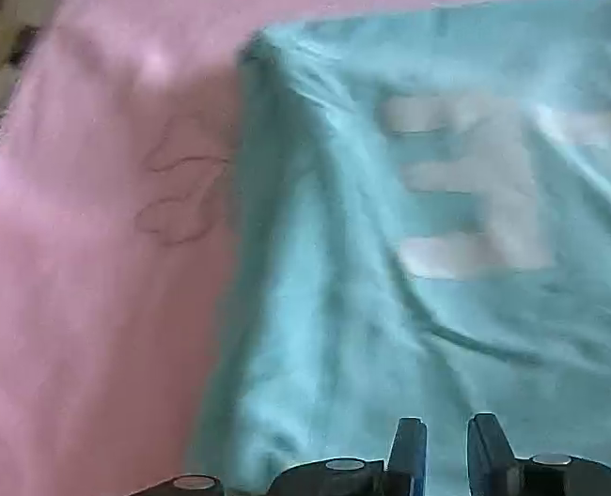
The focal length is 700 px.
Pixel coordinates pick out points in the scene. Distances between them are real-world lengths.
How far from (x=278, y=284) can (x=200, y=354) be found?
3.5 centimetres

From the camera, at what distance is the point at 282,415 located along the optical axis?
195 millimetres

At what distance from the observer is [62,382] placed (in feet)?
0.754

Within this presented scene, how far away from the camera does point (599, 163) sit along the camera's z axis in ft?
0.820

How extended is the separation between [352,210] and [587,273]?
82 mm

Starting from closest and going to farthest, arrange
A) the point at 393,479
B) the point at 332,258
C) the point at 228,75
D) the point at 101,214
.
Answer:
the point at 393,479 < the point at 332,258 < the point at 101,214 < the point at 228,75

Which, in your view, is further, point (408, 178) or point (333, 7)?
point (333, 7)

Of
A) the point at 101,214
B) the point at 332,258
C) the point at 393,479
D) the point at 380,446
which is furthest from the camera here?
the point at 101,214

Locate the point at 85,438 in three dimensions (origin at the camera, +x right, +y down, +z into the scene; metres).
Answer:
(-0.073, 0.060, 0.213)

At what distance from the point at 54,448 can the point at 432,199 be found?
6.14 inches

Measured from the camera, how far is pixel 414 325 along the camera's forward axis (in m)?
0.218

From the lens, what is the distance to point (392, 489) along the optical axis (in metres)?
0.100

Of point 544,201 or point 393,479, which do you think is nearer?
point 393,479

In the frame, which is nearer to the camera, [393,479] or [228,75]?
[393,479]

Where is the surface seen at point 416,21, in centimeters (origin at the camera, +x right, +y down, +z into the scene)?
(5.0, -10.7, 31.6)

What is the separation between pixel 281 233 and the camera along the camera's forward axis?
23.6 cm

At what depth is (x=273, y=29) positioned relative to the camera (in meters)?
0.310

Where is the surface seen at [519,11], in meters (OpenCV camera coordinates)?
(0.101, -0.117, 0.319)

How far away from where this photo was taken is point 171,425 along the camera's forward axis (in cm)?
21.2

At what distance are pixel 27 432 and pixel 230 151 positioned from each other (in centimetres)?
14.1

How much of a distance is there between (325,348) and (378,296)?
0.083 ft

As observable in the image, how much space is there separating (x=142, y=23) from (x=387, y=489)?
1.136 feet

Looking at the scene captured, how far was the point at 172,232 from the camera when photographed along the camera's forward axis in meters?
0.268
